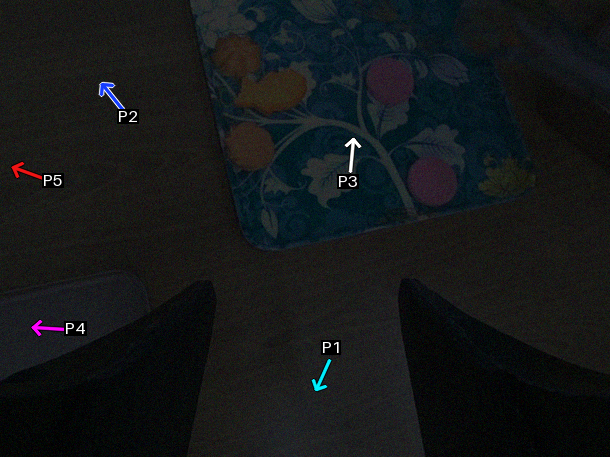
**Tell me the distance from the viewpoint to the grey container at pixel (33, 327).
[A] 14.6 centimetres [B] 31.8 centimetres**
B

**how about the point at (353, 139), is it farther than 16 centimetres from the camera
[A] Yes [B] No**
A

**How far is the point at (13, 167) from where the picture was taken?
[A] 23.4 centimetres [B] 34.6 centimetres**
B

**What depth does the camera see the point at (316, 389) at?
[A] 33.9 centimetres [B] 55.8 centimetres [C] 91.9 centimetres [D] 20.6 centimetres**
A

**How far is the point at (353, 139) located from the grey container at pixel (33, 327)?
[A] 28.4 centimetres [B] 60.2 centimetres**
A

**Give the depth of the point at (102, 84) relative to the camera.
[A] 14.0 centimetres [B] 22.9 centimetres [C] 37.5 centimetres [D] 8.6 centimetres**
C

